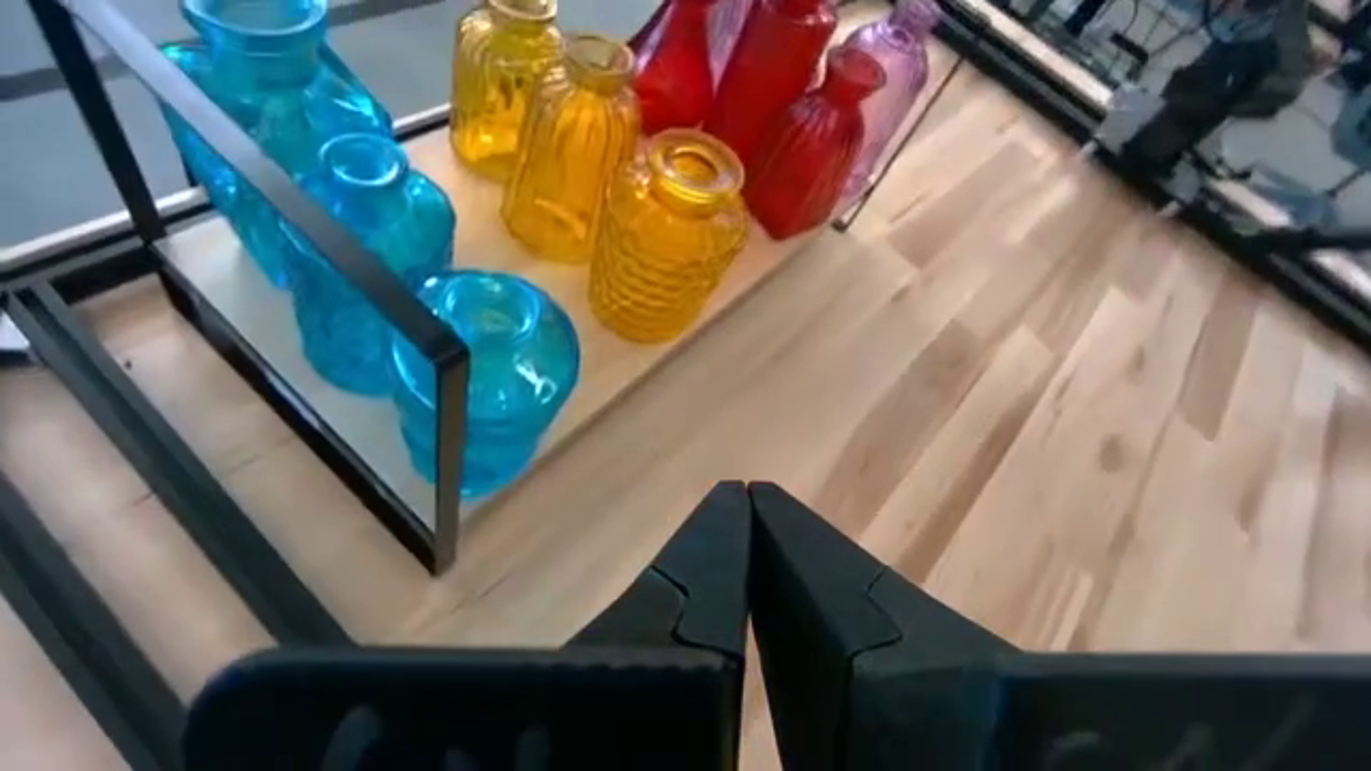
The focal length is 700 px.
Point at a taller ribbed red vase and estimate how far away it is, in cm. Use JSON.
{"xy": [744, 121], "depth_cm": 43.2}
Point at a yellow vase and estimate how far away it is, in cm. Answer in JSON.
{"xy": [673, 234], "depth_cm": 30.7}
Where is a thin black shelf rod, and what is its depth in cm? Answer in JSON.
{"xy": [183, 482], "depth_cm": 29.1}
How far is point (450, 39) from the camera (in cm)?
187.7
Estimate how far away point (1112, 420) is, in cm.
52.8
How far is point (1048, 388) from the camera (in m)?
0.52
